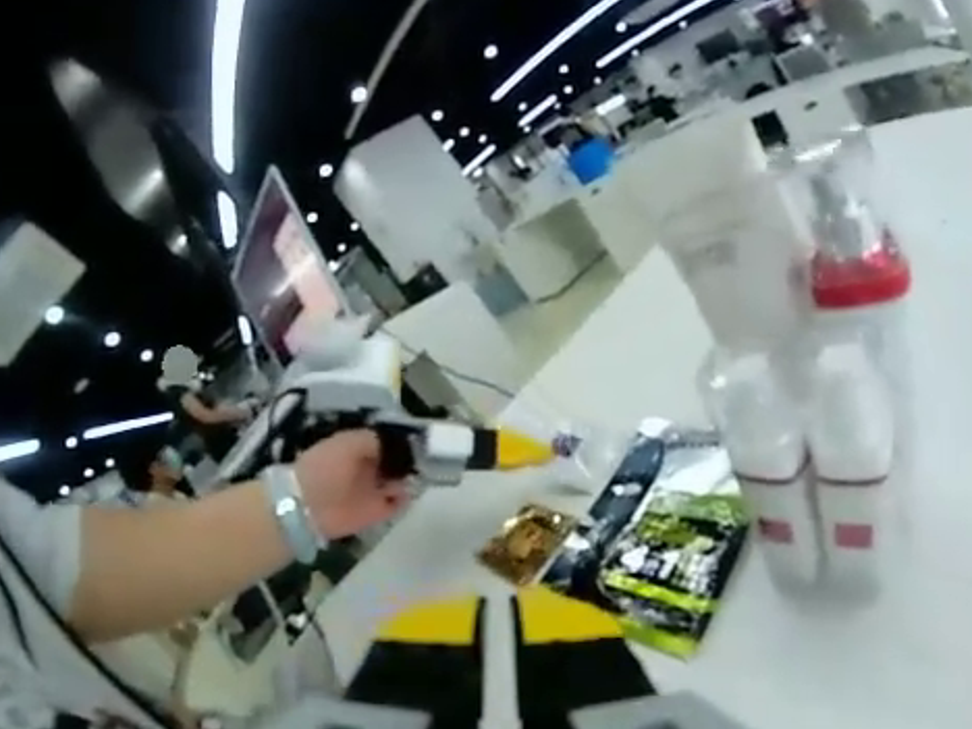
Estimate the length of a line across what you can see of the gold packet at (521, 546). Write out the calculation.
Actual size ≈ 6.4 cm
Opposite edges: (498, 576), (551, 509)
Apparent size = √((551 − 498)² + (576 − 509)²) = 85 px
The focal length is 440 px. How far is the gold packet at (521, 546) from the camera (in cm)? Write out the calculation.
Distance from the camera = focal length × actual size ÷ apparent size = 440 × 6.4 ÷ 85 = 33.1 cm
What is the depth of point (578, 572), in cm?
25.4
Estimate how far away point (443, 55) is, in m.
3.179
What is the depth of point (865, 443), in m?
0.092
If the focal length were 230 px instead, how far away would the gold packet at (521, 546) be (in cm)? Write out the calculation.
Distance from the camera = focal length × actual size ÷ apparent size = 230 × 6.4 ÷ 85 = 17.3 cm
